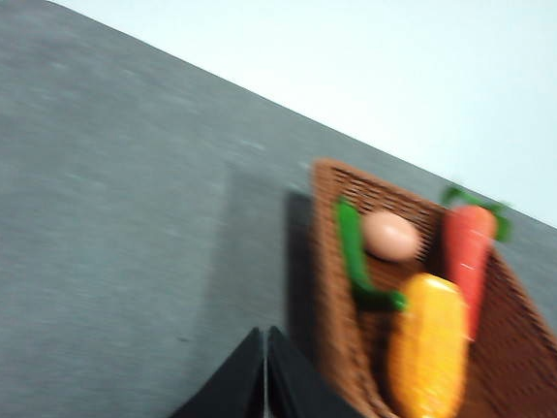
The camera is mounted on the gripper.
If objects were handed over in order from the top of the image to the bottom, which of the corn or the egg located at x=391, y=236 would be handed over first?
A: the egg
B: the corn
-> A
If y coordinates were measured upward from the bottom edge of the photo, which of the carrot or the corn would have the larger y?
A: the corn
B: the carrot
-> B
